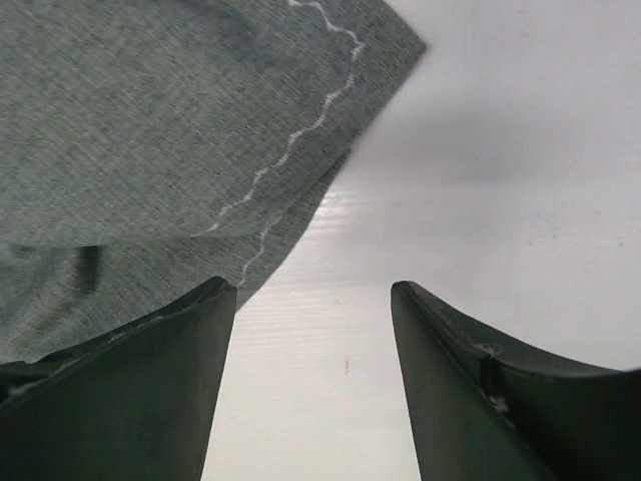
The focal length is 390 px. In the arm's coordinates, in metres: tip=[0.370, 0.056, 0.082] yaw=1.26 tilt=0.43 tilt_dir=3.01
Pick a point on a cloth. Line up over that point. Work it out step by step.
Cloth: at (178, 134)
Where the gripper would land: (324, 216)
Error right in the picture ~ -0.062 m
Error up in the picture ~ 0.047 m
Picture right, in the arm's axes = (cos(yaw), sin(yaw)) = (cos(1.26), sin(1.26)) = (0.306, 0.952)
Picture up, in the arm's axes = (-sin(yaw), cos(yaw)) = (-0.952, 0.306)
Move = error right * picture right + error up * picture up = -0.062 * (0.306, 0.952) + 0.047 * (-0.952, 0.306) = (-0.064, -0.045) m
New position = tip + move = (0.370, 0.056) + (-0.064, -0.045) = (0.306, 0.011) m
Distance to move = sqrt((-0.064)**2 + (-0.045)**2) = 0.078 m
Lined up already (within 0.02 m)? 0.078 >= 0.02, so no
